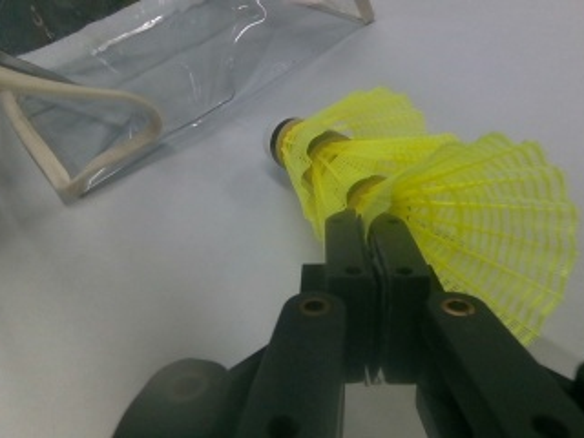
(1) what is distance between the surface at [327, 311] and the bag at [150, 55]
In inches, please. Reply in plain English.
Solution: About 13.8 in apart.
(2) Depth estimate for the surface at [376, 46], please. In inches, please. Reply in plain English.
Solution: Roughly 10.8 in from the viewpoint.
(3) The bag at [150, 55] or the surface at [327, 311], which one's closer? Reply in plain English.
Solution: That would be the surface at [327, 311].
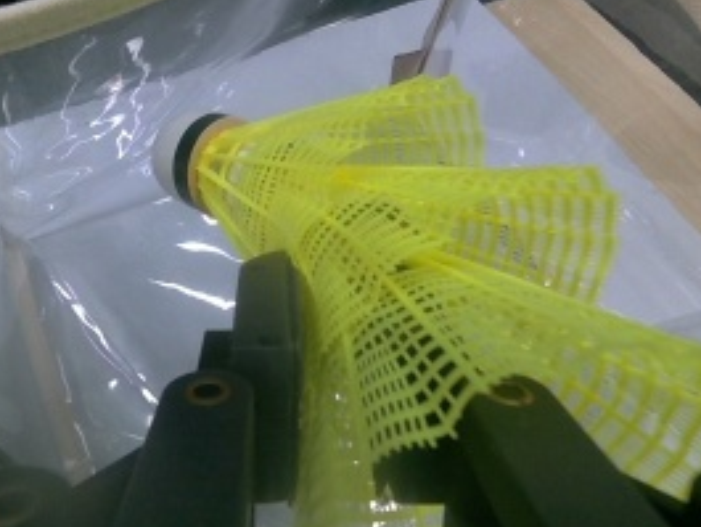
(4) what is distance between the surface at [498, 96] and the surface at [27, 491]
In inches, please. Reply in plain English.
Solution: About 14.6 in apart.
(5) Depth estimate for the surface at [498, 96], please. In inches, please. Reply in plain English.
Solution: Roughly 14.9 in from the viewpoint.
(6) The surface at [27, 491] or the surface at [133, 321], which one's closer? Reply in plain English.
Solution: That would be the surface at [27, 491].
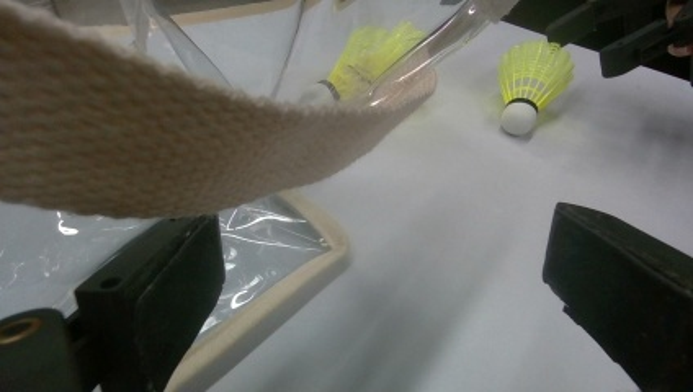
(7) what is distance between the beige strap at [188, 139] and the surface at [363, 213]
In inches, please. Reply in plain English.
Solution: About 6.6 in apart.
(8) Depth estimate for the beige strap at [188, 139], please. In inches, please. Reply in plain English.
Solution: Roughly 1.9 in from the viewpoint.
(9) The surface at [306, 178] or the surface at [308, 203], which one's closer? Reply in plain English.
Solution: That would be the surface at [306, 178].
